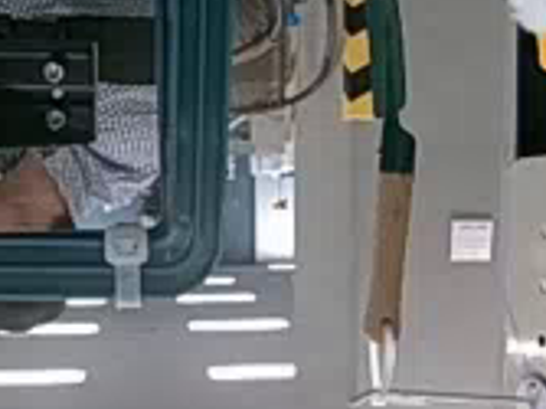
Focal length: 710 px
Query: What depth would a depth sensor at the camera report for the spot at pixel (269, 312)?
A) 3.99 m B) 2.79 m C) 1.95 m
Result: A
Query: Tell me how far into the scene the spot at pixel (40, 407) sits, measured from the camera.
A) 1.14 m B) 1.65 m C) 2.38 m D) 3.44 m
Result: D
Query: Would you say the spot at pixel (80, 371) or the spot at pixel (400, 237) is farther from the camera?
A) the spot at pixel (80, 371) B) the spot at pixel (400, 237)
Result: A
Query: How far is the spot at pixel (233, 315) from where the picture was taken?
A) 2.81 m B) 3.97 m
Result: B
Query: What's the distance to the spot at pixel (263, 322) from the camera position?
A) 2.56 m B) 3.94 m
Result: B
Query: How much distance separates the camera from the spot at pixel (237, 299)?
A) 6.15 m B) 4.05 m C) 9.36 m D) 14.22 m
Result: B
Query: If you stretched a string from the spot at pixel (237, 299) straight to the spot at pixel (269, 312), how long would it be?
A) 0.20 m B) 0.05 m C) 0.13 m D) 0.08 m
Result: A
